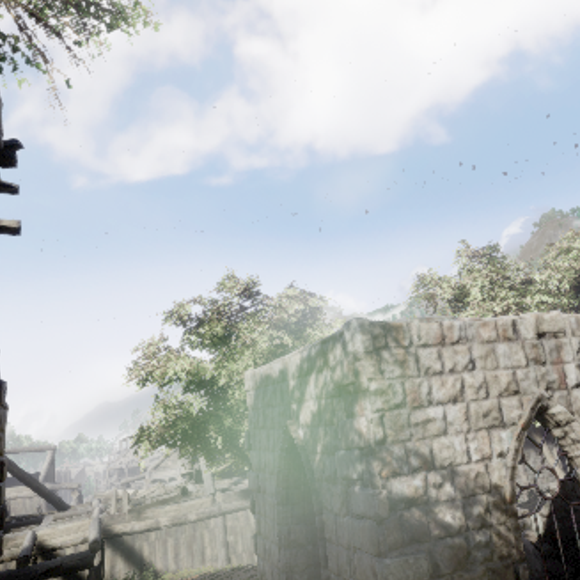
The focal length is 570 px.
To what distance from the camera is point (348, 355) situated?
8217mm

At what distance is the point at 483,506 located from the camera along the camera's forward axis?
7.93 metres

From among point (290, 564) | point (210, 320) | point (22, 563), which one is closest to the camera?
point (290, 564)

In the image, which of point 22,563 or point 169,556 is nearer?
point 22,563

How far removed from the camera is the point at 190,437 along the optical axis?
17.1 m

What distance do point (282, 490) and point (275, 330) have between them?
645 cm

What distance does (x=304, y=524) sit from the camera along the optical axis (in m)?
10.9

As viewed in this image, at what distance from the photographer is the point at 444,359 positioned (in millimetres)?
8304

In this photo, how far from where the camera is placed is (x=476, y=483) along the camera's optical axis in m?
7.98

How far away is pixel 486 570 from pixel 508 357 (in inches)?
116

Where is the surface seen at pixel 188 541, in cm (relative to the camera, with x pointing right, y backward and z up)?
(-397, -2476, -1023)

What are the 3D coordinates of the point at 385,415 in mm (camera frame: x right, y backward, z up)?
(1337, -7783, -1692)

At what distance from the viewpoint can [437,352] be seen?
830 cm

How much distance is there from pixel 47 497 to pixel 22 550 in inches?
312

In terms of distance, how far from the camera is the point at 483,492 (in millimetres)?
7981

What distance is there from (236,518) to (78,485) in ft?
83.7

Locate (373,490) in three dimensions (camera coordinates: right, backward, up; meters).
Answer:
(1.12, -7.53, -2.57)

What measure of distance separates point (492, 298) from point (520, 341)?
8886mm

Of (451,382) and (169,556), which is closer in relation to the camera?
(451,382)

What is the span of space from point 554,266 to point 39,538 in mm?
21494

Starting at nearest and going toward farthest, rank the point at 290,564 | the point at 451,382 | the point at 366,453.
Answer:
1. the point at 366,453
2. the point at 451,382
3. the point at 290,564

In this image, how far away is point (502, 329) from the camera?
8.79 m

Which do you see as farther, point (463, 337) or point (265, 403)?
point (265, 403)
